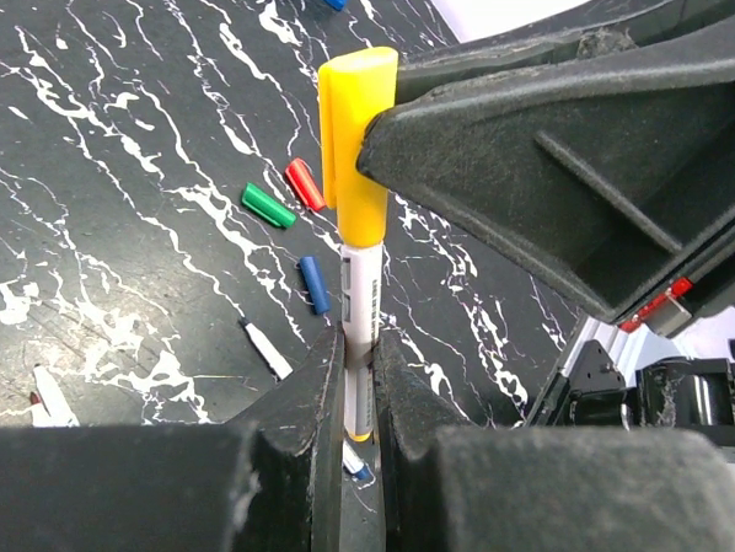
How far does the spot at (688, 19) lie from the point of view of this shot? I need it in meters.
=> ~0.110 meters
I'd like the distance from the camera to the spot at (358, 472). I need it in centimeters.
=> ~32.1 centimeters
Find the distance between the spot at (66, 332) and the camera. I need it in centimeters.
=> ~25.7 centimeters
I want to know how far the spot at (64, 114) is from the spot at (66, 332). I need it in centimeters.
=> ~13.5 centimeters
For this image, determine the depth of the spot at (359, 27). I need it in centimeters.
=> ~47.4 centimeters
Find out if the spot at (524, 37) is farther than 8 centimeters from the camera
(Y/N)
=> Y
